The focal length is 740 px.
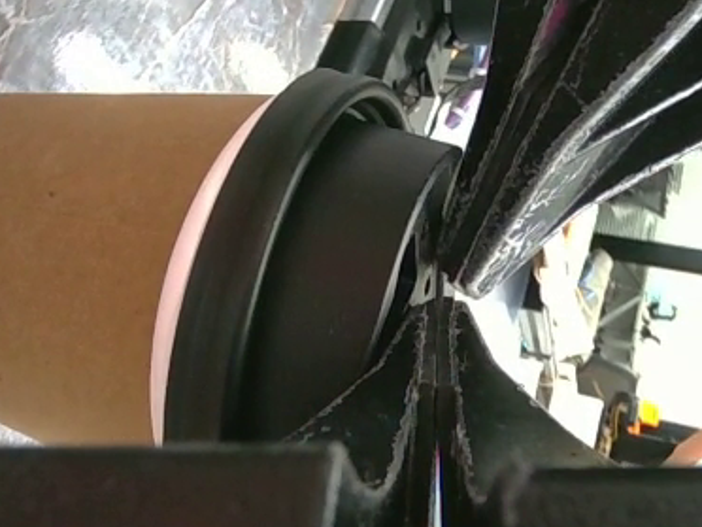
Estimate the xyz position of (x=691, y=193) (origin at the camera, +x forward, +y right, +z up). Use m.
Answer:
(3.803, 1.841, 0.375)

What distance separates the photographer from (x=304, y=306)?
0.354 ft

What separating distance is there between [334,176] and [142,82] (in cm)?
12.4

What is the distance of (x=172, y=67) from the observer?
229 millimetres

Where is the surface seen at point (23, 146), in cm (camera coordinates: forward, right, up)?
(13.4, -5.6, 2.0)

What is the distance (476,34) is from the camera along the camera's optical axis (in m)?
0.391

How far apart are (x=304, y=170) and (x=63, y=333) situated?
0.143 ft

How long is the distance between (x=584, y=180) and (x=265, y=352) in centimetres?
7.4

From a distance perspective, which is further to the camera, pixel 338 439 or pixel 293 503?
pixel 338 439

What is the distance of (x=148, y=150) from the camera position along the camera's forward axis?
121 mm

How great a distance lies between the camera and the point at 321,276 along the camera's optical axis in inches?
4.28

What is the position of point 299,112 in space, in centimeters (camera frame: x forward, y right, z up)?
(11.6, -0.8, 2.4)

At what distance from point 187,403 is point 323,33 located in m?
0.235

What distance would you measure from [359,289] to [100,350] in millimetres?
39

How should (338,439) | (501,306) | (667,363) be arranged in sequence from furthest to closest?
(667,363) → (501,306) → (338,439)

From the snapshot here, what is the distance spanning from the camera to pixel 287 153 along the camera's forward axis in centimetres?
11.1

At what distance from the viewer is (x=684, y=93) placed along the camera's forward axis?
0.402ft

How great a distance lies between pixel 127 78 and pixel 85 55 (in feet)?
0.055

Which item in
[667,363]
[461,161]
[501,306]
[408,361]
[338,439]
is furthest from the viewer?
[667,363]

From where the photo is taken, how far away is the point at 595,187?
15.1 centimetres

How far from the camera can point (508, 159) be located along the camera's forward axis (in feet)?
0.415

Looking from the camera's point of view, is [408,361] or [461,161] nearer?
[408,361]

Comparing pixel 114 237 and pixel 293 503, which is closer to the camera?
pixel 293 503
